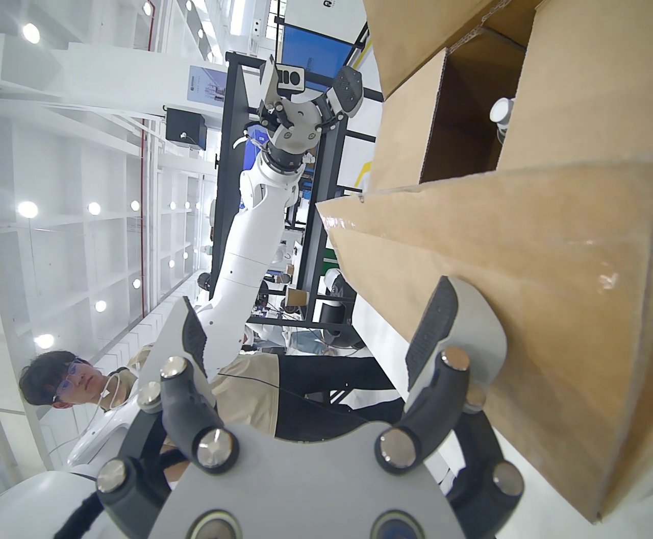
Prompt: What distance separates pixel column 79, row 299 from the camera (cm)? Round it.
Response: 323 centimeters

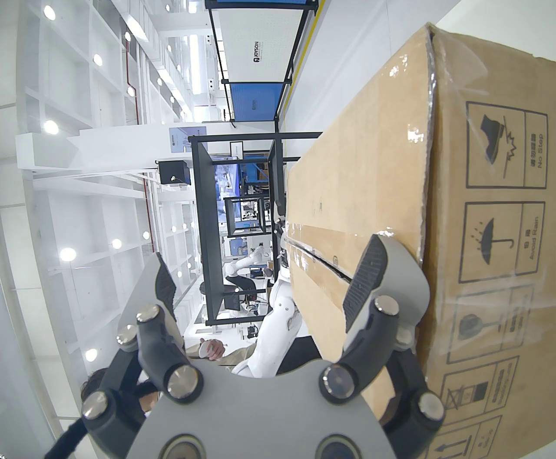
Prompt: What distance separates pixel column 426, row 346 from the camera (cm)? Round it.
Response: 9 centimeters

